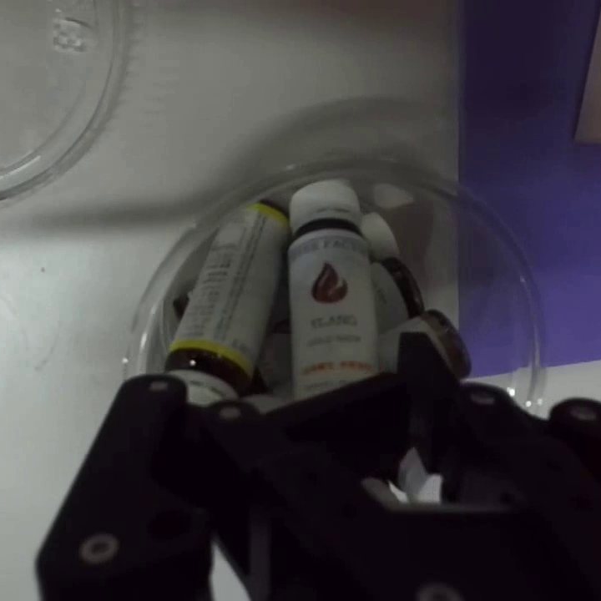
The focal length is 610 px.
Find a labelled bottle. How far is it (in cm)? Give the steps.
Position in the image: (332, 297)
Endpoints: (290, 290), (371, 287)
Size in the image = sqrt((371 - 290)^2 + (290 - 287)^2) = 81 px
True size: about 2.3 cm
Depth = focal length * true size / size in the image = 610 * 2.3 / 81 = 17.3 cm
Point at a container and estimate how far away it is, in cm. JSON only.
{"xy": [443, 224], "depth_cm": 23.8}
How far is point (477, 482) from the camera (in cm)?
11.3
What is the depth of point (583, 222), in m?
0.250
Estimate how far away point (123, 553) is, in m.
0.084
